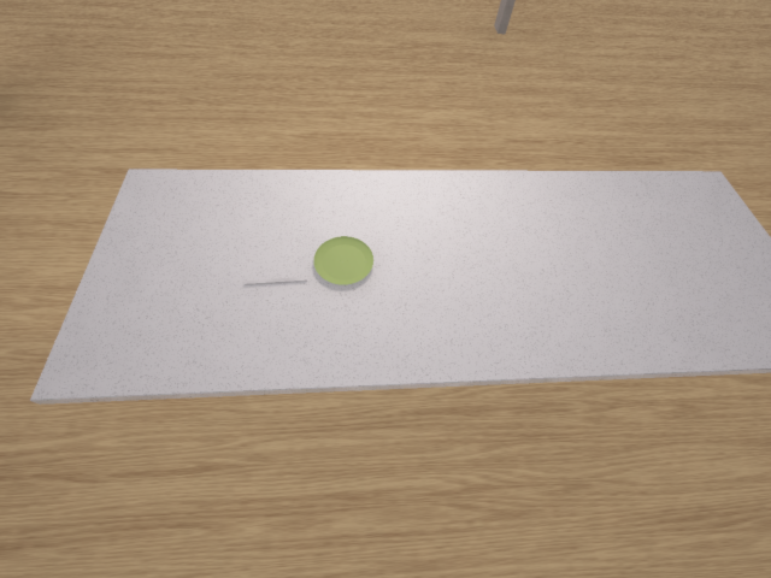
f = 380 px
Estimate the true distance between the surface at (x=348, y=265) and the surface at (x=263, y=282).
7.9 in

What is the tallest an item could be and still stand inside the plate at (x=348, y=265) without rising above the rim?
0.4 in

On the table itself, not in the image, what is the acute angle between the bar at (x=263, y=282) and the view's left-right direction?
6 degrees

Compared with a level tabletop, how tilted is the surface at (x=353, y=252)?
2 degrees

